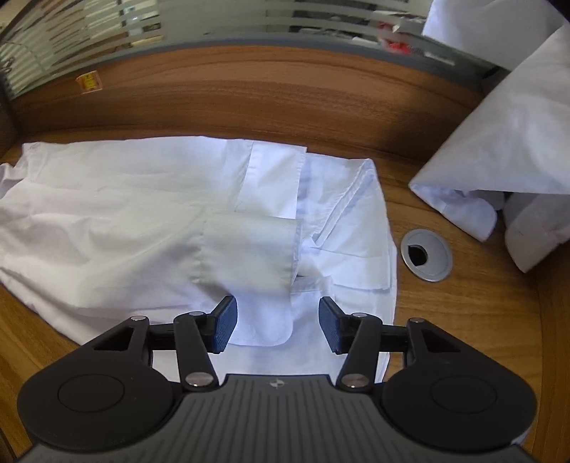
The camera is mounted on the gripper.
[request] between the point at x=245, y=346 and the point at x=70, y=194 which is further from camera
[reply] The point at x=70, y=194.
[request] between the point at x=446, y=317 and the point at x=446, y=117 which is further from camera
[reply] The point at x=446, y=117.
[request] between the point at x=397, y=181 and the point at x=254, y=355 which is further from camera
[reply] The point at x=397, y=181.
